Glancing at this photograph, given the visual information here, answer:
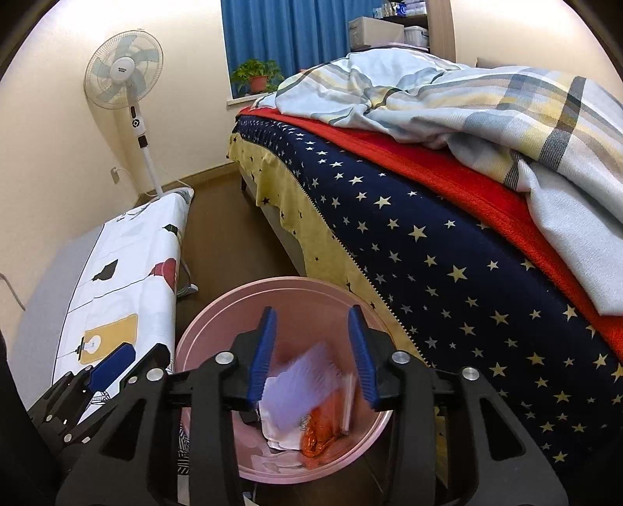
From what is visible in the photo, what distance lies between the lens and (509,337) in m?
0.101

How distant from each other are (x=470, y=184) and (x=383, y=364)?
0.143 meters

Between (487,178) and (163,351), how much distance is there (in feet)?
0.877

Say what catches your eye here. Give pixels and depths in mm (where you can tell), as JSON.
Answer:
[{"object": "orange wrapper", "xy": [319, 432]}, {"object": "navy star cover", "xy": [447, 253], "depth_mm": 135}, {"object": "rumpled plaid blanket", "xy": [486, 97], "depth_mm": 140}, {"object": "pale purple sheet", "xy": [300, 373]}]

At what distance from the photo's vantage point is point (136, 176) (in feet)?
3.877

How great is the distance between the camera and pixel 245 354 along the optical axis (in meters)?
0.082

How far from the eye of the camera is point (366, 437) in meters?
0.160

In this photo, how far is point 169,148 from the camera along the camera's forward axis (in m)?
1.194

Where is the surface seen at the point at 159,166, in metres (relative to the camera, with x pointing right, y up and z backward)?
(-0.966, 0.566, -1.222)

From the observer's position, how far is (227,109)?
1.241 m

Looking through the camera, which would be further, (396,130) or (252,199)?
(252,199)

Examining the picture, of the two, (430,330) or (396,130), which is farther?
(396,130)

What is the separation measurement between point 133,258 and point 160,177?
4.101 ft

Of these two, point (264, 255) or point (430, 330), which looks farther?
point (264, 255)

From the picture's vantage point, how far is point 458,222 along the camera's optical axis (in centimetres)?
13.2

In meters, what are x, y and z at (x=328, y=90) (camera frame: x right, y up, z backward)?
(0.038, 0.355, -0.425)

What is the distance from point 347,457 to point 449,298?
155mm

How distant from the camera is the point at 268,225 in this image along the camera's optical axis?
102.9 centimetres
